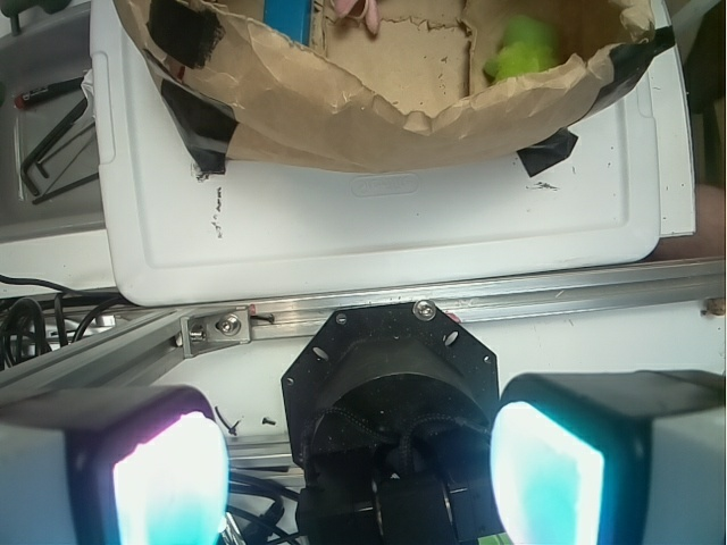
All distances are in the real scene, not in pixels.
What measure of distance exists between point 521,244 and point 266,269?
16.6 cm

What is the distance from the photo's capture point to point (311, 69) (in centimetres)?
13.9

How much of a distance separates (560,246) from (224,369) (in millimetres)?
243

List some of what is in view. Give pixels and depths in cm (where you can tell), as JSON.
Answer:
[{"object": "block", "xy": [286, 15]}, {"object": "white plastic tabletop", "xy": [376, 232], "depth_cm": 24.5}]

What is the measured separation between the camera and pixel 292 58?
0.140 metres

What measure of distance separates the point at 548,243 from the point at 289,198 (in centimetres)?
16.9

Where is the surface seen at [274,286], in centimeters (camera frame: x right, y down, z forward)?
(-4.8, 0.7, 25.3)

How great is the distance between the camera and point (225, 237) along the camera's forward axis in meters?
0.255

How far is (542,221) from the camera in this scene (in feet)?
0.765

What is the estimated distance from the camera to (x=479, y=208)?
0.774 feet

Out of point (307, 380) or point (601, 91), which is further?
point (307, 380)

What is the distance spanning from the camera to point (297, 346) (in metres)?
0.266

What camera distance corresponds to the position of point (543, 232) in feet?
0.767

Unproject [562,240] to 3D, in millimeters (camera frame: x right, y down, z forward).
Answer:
(137, -23, 232)

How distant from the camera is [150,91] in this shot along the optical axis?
25.4cm

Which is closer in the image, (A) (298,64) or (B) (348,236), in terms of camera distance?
(A) (298,64)

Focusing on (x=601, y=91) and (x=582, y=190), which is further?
(x=582, y=190)

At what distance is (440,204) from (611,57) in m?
0.126
